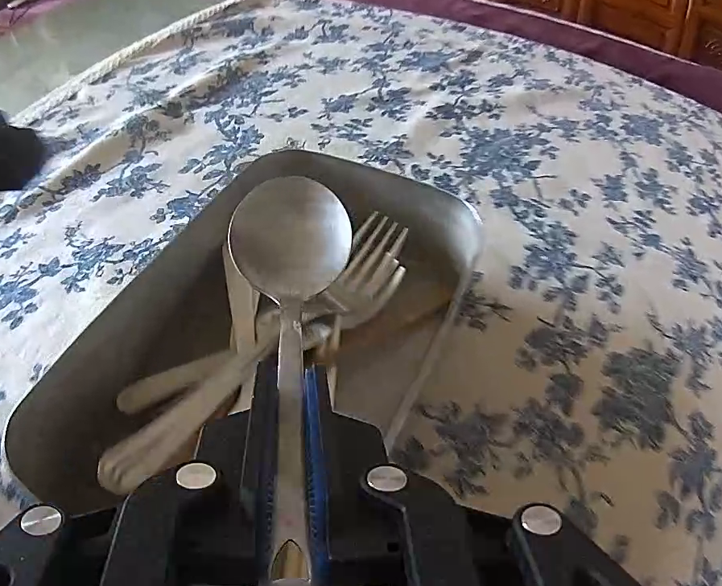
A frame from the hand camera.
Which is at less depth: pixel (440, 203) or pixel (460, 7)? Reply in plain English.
Pretty sure it's pixel (440, 203).

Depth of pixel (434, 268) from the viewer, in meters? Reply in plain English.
Maybe 0.260m.

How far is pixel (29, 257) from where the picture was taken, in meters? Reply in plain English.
Estimated at 0.265m.

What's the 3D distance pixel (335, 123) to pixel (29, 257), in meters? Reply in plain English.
approx 0.249m

